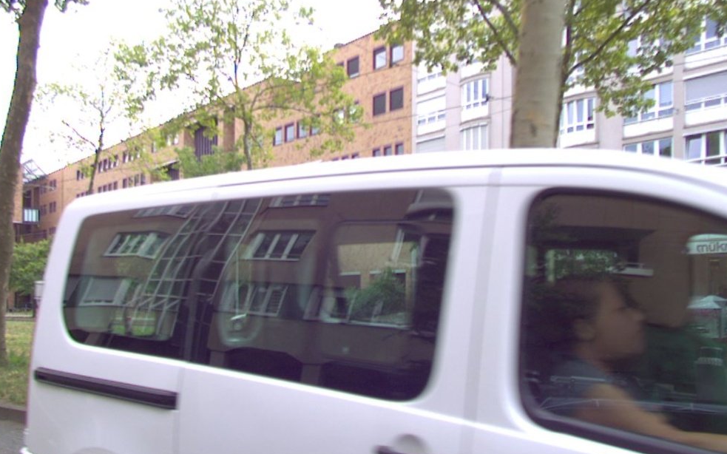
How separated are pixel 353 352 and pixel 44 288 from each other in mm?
1672

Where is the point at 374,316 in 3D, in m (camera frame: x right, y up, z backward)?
(0.03, -0.25, -2.09)

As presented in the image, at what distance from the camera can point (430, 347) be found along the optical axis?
146 inches

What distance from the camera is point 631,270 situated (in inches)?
123

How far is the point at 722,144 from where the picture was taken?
5.45 feet

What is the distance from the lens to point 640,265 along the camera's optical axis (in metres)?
3.13

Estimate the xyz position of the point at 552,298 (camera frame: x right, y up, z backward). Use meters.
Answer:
(0.46, -0.17, -1.83)

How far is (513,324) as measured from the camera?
1738 millimetres

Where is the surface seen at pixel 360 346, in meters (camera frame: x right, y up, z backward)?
(-0.02, -0.64, -4.03)

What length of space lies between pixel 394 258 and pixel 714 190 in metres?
0.89

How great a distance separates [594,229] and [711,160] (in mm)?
275

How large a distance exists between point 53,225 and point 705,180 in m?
2.64

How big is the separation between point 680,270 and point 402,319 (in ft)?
5.24

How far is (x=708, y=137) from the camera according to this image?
1686 mm

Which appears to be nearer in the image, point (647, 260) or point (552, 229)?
point (552, 229)

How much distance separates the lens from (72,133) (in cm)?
3243

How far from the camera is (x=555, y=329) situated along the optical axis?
1733 mm

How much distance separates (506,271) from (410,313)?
377mm

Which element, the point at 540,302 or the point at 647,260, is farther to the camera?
the point at 647,260

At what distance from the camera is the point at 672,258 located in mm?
3093
